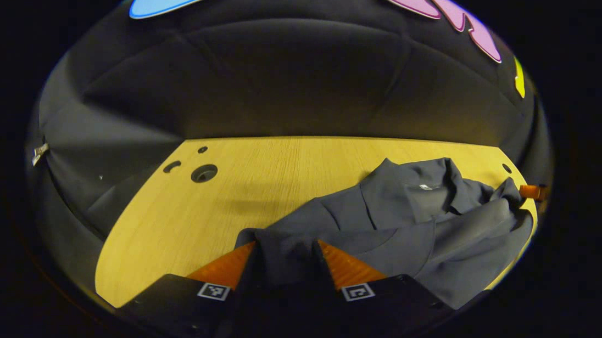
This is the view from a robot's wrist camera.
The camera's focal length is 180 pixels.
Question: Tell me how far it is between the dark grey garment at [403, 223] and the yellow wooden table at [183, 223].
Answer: My estimate is 11.3 inches.

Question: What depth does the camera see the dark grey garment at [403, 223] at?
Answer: The camera is 7.3 inches from the dark grey garment at [403, 223].

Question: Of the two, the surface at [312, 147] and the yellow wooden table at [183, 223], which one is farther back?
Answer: The surface at [312, 147] is deeper.

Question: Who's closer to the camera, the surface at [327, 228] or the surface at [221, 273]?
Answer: It's the surface at [221, 273].

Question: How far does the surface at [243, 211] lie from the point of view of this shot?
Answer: The surface at [243, 211] sits about 8.4 inches away.

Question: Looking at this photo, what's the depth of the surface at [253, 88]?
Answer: Close to 9.7 inches.

